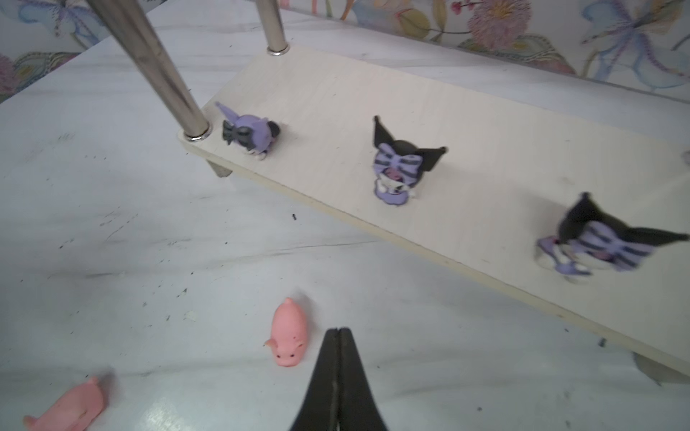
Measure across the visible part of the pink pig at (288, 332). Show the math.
Actual size ≈ 3.2 cm
Edges: (271, 327), (307, 339)
Size in pixels = sqrt((307 - 271)^2 + (339 - 327)^2) = 38 px
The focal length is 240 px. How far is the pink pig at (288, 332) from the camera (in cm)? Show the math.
Distance = focal length * actual size / size in pixels = 240 * 3.2 / 38 = 20.2 cm
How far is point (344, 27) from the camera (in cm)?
47.8
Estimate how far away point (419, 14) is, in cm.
45.9
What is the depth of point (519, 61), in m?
0.438
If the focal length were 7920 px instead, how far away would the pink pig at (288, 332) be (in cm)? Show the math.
Distance = focal length * actual size / size in pixels = 7920 * 3.2 / 38 = 666.9 cm
